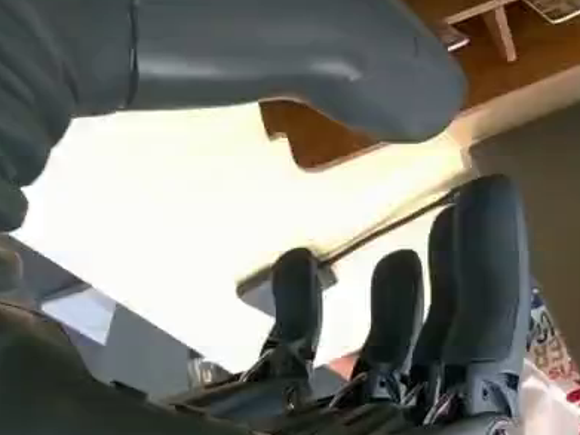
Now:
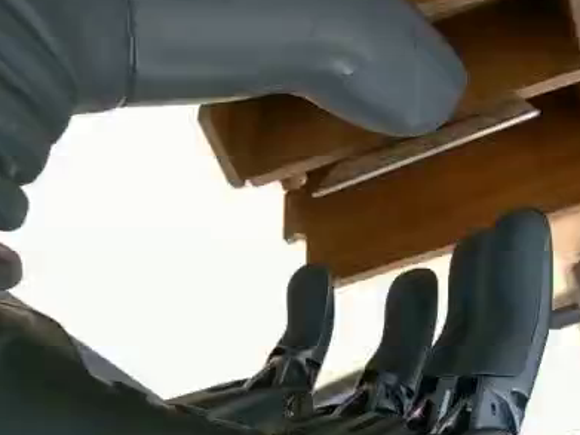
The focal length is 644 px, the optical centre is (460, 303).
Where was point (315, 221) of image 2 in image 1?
[292, 120]
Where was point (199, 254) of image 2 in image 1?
[140, 160]
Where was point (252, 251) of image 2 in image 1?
[189, 154]
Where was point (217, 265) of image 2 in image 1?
[157, 168]
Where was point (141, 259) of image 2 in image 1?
[85, 167]
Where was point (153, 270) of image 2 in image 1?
[97, 178]
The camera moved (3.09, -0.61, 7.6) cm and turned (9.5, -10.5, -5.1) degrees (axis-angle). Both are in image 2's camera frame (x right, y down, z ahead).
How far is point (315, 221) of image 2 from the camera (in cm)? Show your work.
In image 1: (292, 120)
Lens distortion: small
Corrected for the turn = (292, 120) rotated by (-9.5, 10.5, 5.1) degrees = (428, 227)
Shift in x = 428 - 315 = 113 px
Pixels from centre = 428 - 460 = -32 px
Depth = (focal length * move right - pixels from centre * move ahead) / shift = (644 * 3.09 - (-32) * 7.6) / 113 = (1989.96 - (-243.2)) / 113 = 2233.16 / 113 = 19.8 cm
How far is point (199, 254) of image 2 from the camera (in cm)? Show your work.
In image 1: (140, 160)
Lens distortion: small
Corrected for the turn = (140, 160) rotated by (-9.5, 10.5, 5.1) degrees = (290, 255)
Shift in x = 290 - 199 = 91 px
Pixels from centre = 290 - 460 = -170 px
Depth = (focal length * move right - pixels from centre * move ahead) / shift = (644 * 3.09 - (-170) * 7.6) / 91 = (1989.96 - (-1292)) / 91 = 3281.96 / 91 = 36.1 cm
